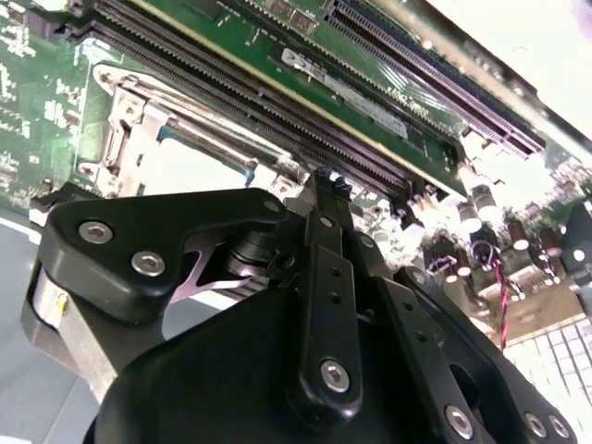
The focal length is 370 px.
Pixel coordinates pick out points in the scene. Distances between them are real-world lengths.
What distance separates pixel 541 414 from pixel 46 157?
210mm

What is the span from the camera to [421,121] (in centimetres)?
13.5

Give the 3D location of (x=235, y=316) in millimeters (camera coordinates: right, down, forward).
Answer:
(-12, 20, 74)

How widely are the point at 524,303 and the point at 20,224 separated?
10.71 inches

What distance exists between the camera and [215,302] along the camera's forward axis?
24.1cm

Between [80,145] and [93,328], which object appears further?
[80,145]

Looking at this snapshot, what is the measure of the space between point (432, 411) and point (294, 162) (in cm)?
11.1

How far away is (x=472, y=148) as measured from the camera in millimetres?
141

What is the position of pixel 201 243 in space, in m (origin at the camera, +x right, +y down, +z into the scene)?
(-0.024, 0.006, 0.093)

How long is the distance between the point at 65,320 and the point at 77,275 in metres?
0.01

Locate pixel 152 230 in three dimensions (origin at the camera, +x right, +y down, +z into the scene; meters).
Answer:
(-0.031, 0.002, 0.081)

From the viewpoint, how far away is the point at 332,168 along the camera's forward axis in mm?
154

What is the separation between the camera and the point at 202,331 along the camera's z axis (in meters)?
0.07

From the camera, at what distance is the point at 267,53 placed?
104mm

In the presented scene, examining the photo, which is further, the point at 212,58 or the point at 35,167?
the point at 35,167

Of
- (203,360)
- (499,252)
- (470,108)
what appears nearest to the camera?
(203,360)

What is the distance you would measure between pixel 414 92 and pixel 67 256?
0.12 metres

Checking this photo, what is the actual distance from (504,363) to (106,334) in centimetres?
9.1

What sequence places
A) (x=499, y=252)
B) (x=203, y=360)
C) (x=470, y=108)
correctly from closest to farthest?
(x=203, y=360) → (x=470, y=108) → (x=499, y=252)

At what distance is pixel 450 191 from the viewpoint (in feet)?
0.39

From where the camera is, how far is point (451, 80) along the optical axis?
0.375 feet

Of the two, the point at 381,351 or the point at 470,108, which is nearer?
the point at 381,351

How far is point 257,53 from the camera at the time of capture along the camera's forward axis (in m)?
0.10
